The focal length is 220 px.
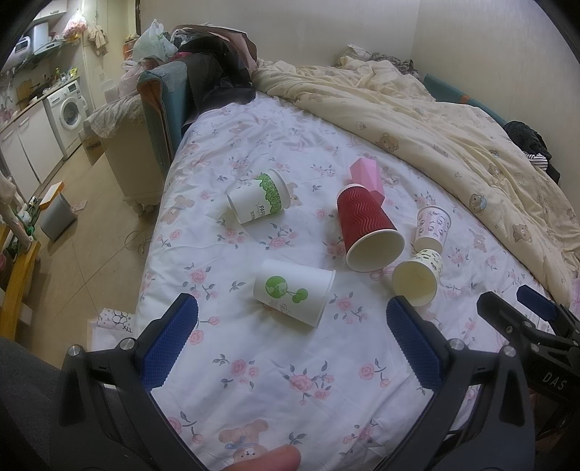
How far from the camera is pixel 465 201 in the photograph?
0.421m

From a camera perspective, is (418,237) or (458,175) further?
(458,175)

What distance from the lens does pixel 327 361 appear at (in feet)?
0.742

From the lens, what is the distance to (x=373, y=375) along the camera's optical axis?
0.215 m

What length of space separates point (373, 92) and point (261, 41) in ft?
3.198

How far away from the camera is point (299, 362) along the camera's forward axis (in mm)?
223

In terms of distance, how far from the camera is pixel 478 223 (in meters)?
0.399

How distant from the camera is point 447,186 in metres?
0.452

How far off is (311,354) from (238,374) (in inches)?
3.43

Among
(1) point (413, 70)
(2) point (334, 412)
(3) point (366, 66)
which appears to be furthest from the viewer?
(1) point (413, 70)

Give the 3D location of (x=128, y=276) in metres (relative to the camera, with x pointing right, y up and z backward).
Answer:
(-0.691, -0.188, -0.749)

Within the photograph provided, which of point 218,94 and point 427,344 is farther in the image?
point 218,94

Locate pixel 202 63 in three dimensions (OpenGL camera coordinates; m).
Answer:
(-0.323, 0.617, -0.591)

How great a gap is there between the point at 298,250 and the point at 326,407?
0.721ft

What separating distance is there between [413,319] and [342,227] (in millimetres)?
261

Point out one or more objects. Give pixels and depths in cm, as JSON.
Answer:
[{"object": "red ribbed cup", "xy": [366, 228], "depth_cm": 27.7}, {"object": "yellow cartoon cup", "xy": [419, 277], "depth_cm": 26.0}, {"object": "pink-patterned cup", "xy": [431, 226], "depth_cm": 32.3}, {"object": "floral bed sheet", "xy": [276, 380], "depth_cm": 20.3}, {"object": "pink faceted cup", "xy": [366, 174], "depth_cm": 40.5}, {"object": "green globe", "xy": [276, 287], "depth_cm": 23.4}]

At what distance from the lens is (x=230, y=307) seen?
0.258 meters

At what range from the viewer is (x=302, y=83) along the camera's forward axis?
27.40 inches
